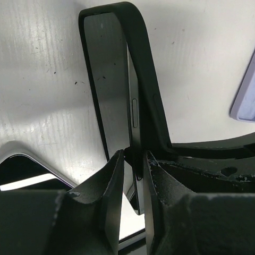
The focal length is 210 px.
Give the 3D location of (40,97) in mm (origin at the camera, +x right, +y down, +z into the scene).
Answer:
(-63, -21, 153)

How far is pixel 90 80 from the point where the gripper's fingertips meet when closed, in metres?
0.067

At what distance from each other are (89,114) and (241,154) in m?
0.117

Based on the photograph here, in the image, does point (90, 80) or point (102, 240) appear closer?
point (102, 240)

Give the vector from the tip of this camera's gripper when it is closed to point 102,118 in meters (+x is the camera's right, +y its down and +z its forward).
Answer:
(-0.024, -0.027, 0.024)

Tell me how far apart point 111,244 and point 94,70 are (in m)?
0.115

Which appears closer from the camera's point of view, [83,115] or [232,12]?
[83,115]

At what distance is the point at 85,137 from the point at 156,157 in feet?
0.249

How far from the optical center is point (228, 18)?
0.645 ft

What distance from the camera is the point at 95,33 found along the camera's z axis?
0.131 metres

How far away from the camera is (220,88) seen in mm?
233

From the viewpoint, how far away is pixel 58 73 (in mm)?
151

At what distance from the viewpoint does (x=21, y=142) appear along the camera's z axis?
0.161 metres

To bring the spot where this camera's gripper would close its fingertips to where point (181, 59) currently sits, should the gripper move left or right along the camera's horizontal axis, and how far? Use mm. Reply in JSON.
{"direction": "right", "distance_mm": 47}

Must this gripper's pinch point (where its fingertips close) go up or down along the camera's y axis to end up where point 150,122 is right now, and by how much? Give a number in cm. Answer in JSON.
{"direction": "up", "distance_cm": 2.3}

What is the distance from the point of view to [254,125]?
296 mm

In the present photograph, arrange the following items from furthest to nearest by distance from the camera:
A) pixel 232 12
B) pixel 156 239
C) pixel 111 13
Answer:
pixel 232 12 > pixel 111 13 > pixel 156 239

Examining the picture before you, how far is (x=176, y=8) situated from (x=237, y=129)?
0.187 metres

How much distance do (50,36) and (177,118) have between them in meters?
0.142

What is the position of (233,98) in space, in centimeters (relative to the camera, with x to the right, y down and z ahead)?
(13.0, -3.5, 25.1)

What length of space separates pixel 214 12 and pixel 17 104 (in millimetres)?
184

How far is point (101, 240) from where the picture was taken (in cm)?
6.4

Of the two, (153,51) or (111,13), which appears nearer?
(111,13)

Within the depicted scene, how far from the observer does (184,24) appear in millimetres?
179

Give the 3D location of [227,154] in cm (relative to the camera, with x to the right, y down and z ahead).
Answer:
(6.1, 1.6, 12.5)

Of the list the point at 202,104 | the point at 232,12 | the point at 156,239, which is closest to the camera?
the point at 156,239

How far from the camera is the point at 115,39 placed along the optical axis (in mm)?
112
